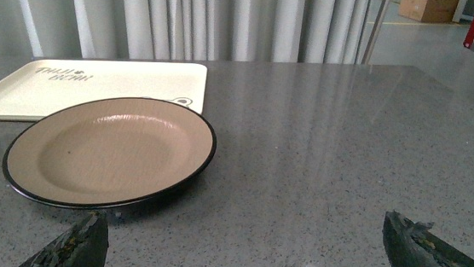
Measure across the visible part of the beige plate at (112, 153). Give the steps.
Real span ~ 21.8 cm
Opposite edges: (4, 174), (213, 132)
Span in pixels = sqrt((213 - 4)**2 + (174 - 132)**2) = 213 px
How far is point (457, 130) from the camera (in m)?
0.520
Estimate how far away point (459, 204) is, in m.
0.370
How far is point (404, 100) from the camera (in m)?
0.624
